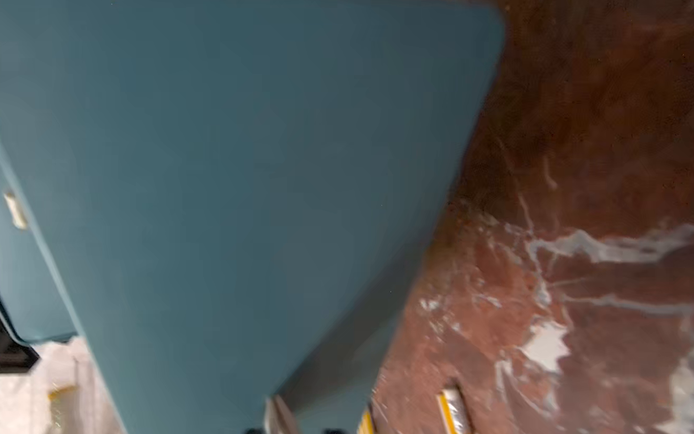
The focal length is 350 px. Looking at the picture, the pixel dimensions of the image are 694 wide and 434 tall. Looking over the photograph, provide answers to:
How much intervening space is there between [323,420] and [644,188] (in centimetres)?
11.1

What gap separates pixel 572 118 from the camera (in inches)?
5.07

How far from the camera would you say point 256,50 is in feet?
0.146

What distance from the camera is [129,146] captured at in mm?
43

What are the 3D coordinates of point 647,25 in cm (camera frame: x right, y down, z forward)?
(7.7, -4.6, 11.0)

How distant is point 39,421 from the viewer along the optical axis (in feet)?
1.621

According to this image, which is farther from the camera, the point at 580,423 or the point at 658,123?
the point at 580,423

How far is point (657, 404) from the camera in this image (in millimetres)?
114

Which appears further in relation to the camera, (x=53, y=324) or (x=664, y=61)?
(x=53, y=324)

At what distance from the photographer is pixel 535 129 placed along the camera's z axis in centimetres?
14.0

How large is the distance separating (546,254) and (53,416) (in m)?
0.619

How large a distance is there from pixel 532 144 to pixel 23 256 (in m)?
0.234

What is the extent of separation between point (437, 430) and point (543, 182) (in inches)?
5.64

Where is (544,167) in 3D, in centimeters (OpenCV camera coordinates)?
(6.7, -1.6, 13.8)

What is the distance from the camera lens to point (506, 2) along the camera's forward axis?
0.146m

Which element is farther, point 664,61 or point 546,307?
point 546,307

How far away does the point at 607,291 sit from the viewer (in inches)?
4.85

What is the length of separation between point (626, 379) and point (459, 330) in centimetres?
7.0

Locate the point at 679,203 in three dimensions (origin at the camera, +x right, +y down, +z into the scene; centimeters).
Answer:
(8.4, -0.3, 10.7)

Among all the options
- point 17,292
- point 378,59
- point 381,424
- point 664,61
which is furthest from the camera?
point 381,424

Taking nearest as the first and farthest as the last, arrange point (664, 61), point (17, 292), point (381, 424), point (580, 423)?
1. point (664, 61)
2. point (580, 423)
3. point (17, 292)
4. point (381, 424)

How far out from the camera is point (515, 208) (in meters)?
0.149
